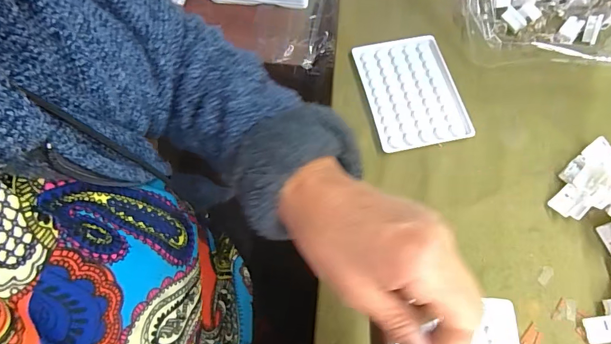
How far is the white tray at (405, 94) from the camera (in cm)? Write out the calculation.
Opposite edges: (397, 39), (431, 145)
Real size ≈ 11.7 cm
Apparent size = sqrt((431 - 397)^2 + (145 - 39)^2) = 111 px
Focal length ≈ 390 px
Depth = focal length * real size / apparent size = 390 * 11.7 / 111 = 41.1 cm
